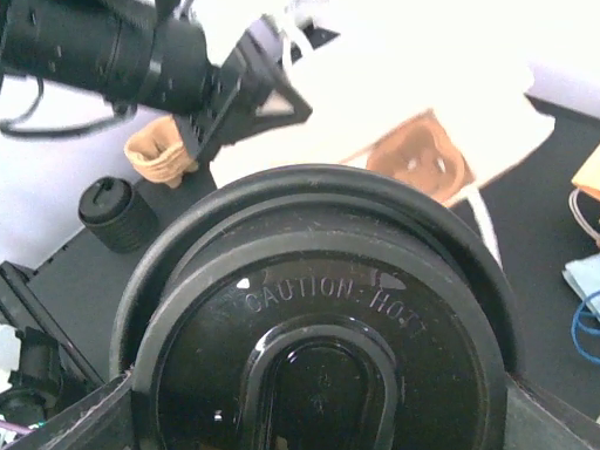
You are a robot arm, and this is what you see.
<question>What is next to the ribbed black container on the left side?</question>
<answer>A tan, cup-like object</answer>
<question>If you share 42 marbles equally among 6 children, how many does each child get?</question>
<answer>Each child gets 7 marbles.</answer>
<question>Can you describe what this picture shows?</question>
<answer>A robot arm with a black gripper is over a dark surface holding assorted items, with a round black lid marked as a heat hazard close to the camera.</answer>
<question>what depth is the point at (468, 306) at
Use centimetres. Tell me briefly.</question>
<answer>About 8.1 centimeters from the camera.</answer>
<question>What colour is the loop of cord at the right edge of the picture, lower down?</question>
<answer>Blue</answer>
